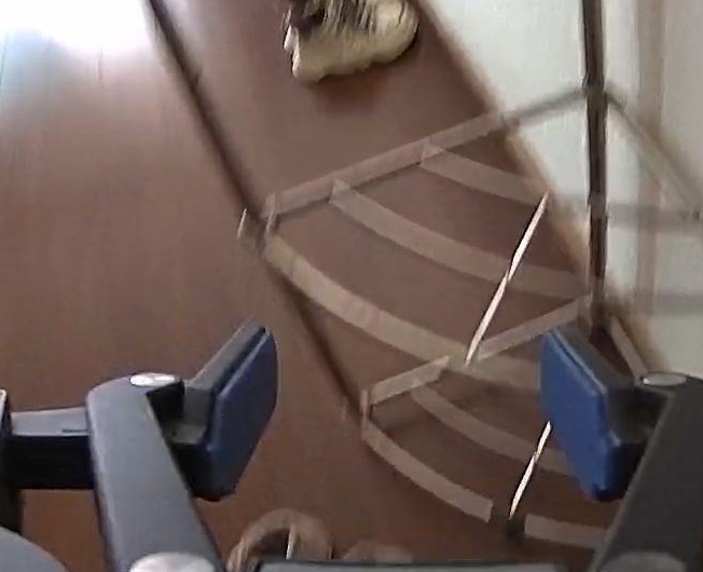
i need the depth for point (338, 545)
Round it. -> 1.0 m
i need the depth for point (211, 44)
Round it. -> 1.7 m
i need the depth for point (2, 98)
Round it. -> 1.8 m
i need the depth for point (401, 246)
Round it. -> 1.2 m
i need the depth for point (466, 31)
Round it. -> 1.3 m
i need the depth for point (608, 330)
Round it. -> 1.1 m
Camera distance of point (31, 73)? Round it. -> 1.8 m
